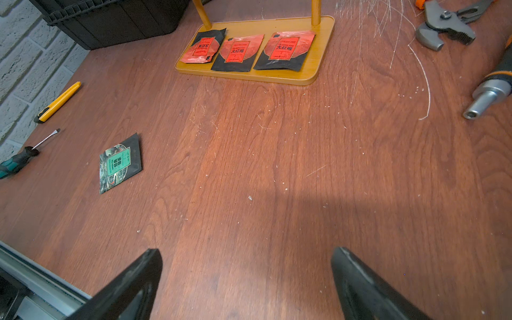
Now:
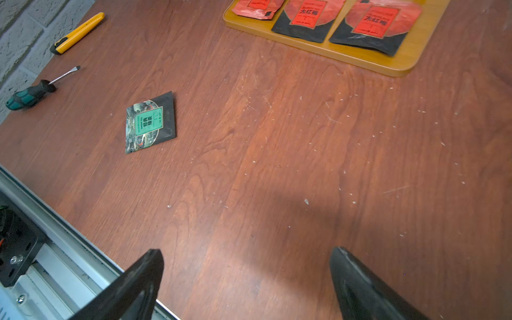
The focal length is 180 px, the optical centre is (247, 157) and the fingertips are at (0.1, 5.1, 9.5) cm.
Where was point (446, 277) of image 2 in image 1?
[361, 232]
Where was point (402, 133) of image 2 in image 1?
[316, 126]
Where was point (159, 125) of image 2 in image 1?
[127, 163]
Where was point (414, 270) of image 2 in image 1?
[337, 232]
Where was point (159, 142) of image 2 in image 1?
[128, 177]
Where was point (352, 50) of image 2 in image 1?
[271, 72]
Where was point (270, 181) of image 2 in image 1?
[220, 188]
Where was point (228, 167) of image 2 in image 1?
[186, 185]
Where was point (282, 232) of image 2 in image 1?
[233, 229]
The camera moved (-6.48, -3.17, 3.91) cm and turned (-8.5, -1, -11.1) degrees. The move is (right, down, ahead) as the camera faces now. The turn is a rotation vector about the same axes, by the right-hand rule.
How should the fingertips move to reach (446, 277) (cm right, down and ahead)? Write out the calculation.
Match in image 1: (361, 232)
Lens distortion: small
Without the rotation = (361, 232) rotated by (8.5, 1, 11.1) degrees = (345, 222)
Parallax in x = 345 − 446 = -101 px
Pixels from centre = 345 − 247 = 98 px
Depth = (focal length × move right − pixels from centre × move ahead) / parallax = (180 × (-6.48) − 98 × 3.91) / (-101) = (-1166.4 − 383.18) / (-101) = -1549.58 / (-101) = 15.3 cm
Right of the camera ≈ 17.0 cm
Down from the camera ≈ 9.6 cm
Offset = (right, down, depth) − fingertips = (17.0, 9.6, 15.3) − (0.1, 5.1, 9.5) = (16.9, 4.5, 5.8) cm
Between the fingers? no
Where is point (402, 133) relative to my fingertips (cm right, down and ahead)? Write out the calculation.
Match in image 1: (316, 126)
Lens distortion: small
Without the rotation = (316, 126) rotated by (8.5, 1, 11.1) degrees = (329, 112)
Parallax in x = 329 − 402 = -73 px
Pixels from centre = 329 − 247 = 82 px
Depth = (focal length × move right − pixels from centre × move ahead) / parallax = (180 × (-6.48) − 82 × 3.91) / (-73) = (-1166.4 − 320.62) / (-73) = -1487.02 / (-73) = 20.4 cm
Right of the camera ≈ 17.7 cm
Down from the camera ≈ -2.5 cm
Offset = (right, down, depth) − fingertips = (17.7, -2.5, 20.4) − (0.1, 5.1, 9.5) = (17.6, -7.6, 10.9) cm
Between the fingers? no
